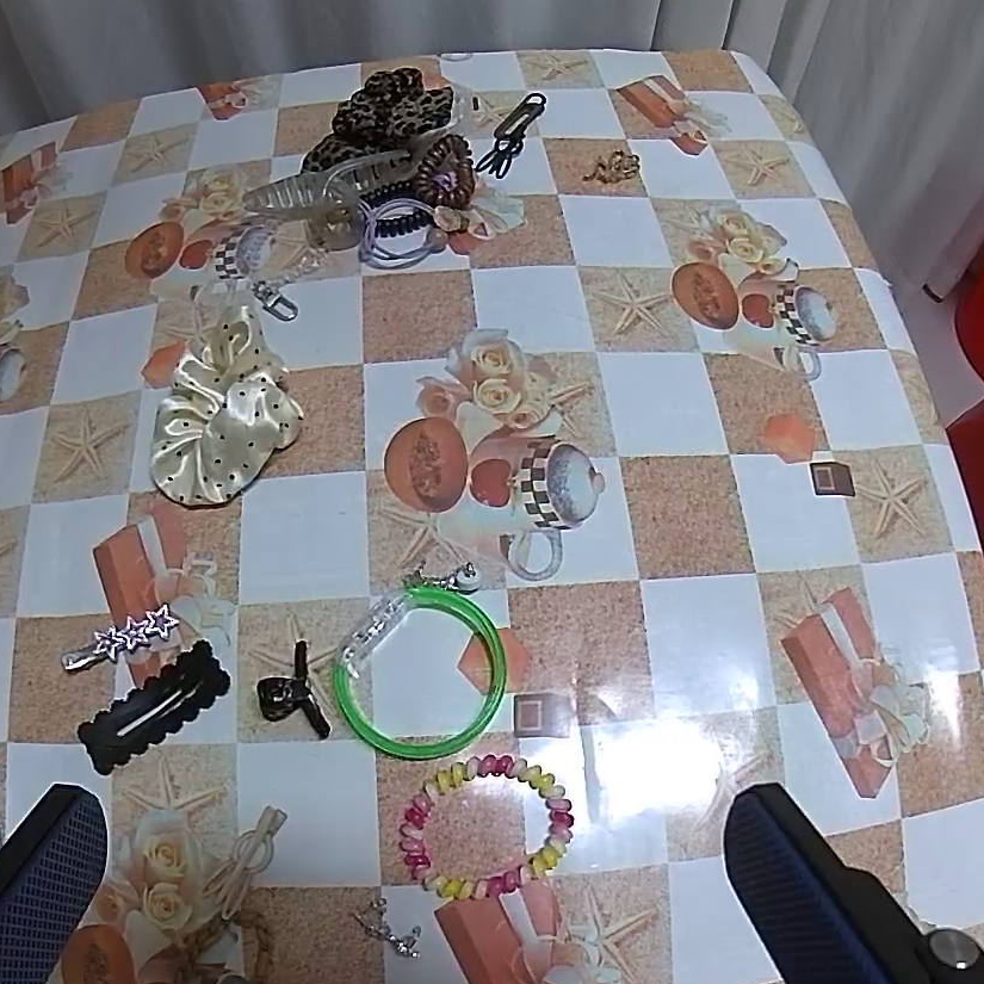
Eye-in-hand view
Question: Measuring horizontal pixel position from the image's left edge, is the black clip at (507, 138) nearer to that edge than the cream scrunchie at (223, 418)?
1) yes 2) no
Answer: 2)

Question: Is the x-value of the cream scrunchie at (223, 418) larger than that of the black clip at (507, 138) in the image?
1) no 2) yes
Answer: 1)

